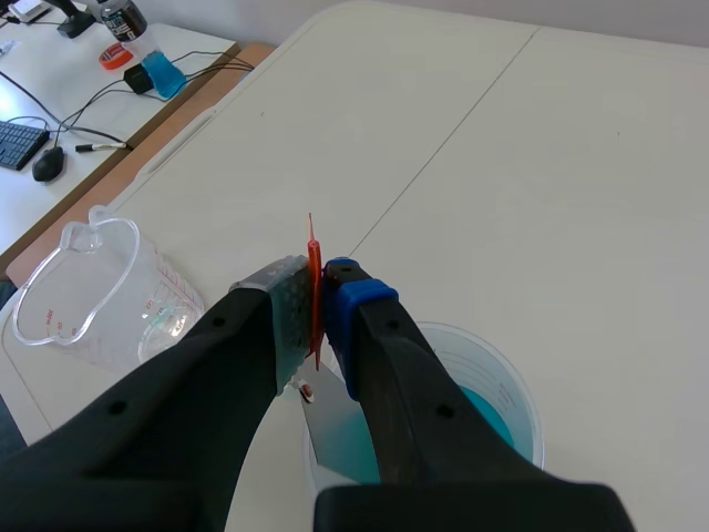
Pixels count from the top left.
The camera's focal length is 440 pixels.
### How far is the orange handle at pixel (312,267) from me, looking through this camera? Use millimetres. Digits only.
124

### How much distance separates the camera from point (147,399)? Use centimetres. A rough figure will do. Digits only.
7

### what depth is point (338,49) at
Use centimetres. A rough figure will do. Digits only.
48

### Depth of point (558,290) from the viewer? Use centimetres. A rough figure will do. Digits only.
27

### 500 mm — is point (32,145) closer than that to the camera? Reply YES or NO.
NO

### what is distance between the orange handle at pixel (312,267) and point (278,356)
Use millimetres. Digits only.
28

